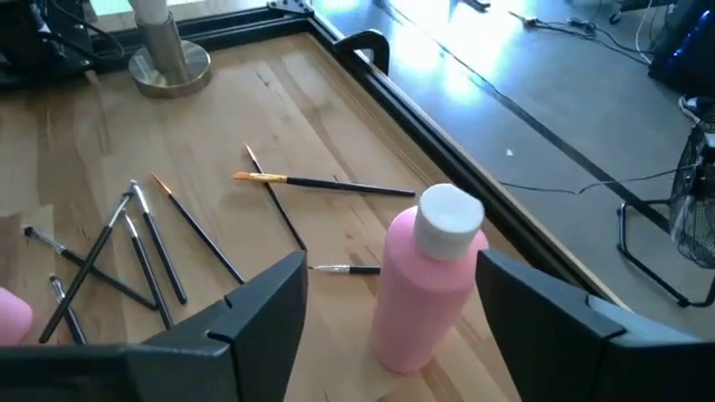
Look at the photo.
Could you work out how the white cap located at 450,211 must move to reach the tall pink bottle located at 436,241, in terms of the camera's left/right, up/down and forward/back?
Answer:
6 millimetres to the left, 12 millimetres down, 1 millimetre forward
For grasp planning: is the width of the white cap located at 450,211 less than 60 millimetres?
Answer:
Yep
